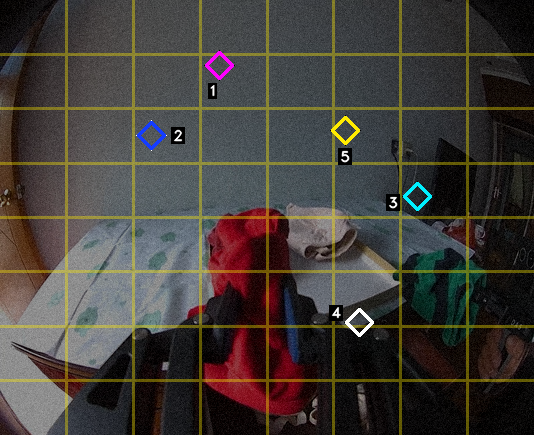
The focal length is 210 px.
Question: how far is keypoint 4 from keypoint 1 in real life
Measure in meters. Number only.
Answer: 0.761

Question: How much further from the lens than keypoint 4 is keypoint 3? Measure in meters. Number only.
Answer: 0.713

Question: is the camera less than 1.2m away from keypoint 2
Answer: yes

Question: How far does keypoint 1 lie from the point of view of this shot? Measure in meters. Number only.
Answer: 0.505

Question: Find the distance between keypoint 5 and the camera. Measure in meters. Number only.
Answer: 0.700

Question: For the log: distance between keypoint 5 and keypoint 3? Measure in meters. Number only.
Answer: 0.680

